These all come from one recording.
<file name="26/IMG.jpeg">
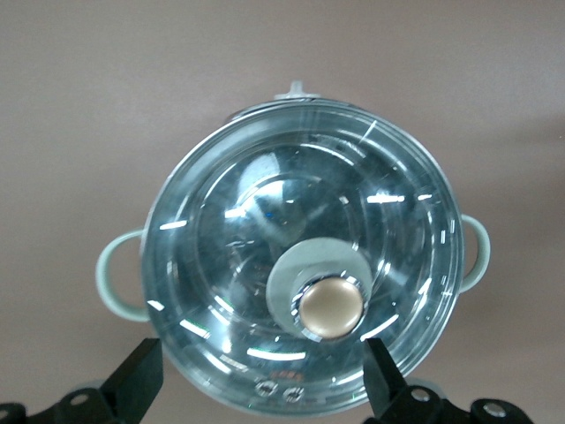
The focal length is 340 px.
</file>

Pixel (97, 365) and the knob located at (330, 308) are 32.7 cm apart.
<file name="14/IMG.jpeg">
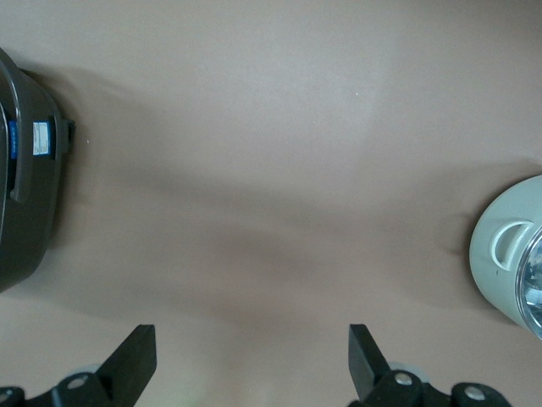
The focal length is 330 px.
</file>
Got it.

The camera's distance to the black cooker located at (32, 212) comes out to 45.9 cm.
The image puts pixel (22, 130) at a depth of 39.3 cm.
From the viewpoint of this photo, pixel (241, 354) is 61.1 cm away.
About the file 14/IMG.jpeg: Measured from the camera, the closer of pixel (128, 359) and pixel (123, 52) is pixel (128, 359).
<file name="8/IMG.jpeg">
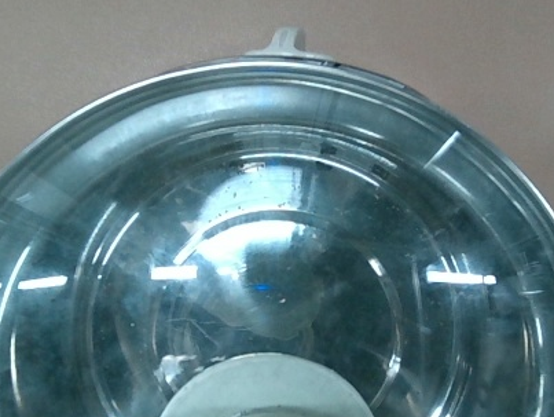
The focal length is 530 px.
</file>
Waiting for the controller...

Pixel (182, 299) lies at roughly 18.4 cm from the camera.
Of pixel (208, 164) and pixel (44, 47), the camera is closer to pixel (208, 164).
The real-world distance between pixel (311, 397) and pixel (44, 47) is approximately 25.8 cm.
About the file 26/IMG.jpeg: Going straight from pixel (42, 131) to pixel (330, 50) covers 29.9 cm.
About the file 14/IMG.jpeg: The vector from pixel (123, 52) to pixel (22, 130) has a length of 19.5 cm.
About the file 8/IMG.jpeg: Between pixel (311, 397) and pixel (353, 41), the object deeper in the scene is pixel (353, 41).
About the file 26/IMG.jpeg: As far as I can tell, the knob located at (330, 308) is 18.6 cm from the camera.
